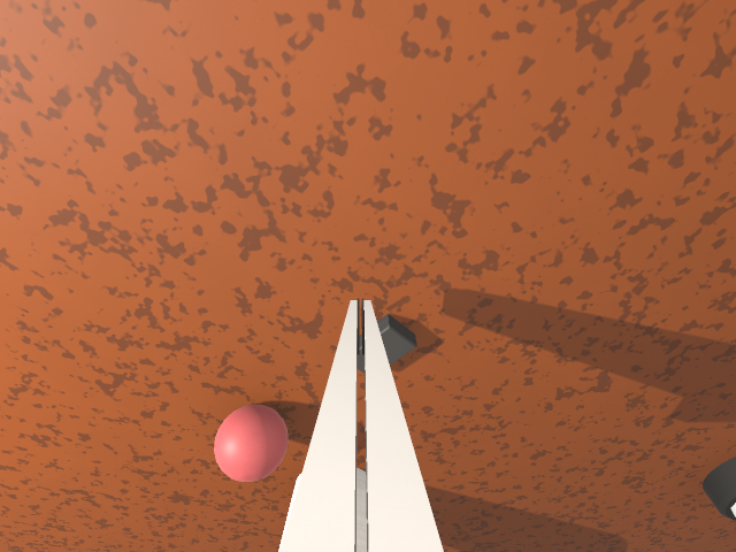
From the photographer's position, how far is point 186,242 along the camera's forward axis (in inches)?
6.74

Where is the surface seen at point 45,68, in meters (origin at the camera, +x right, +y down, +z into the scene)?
(-0.113, -0.073, 0.131)

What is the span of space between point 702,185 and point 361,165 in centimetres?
14.7

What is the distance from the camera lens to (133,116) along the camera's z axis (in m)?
0.14

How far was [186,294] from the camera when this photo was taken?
18.9cm

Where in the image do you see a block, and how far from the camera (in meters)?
(392, 340), 0.195 meters

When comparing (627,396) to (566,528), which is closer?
(627,396)

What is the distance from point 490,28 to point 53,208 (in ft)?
0.62

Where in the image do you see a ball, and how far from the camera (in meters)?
(251,443), 0.207 meters

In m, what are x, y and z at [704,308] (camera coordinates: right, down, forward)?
(0.182, 0.018, 0.201)

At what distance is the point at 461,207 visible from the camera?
0.539ft

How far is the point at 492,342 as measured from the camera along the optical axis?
21.2 centimetres

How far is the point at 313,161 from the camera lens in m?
0.15

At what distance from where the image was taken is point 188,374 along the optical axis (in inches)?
8.75

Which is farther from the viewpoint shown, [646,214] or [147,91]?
[646,214]

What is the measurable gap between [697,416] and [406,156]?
27.9 centimetres

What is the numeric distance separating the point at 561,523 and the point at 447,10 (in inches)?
16.69

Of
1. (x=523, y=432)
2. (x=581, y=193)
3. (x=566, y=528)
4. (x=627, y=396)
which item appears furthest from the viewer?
(x=566, y=528)

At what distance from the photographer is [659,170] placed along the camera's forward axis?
0.16 metres
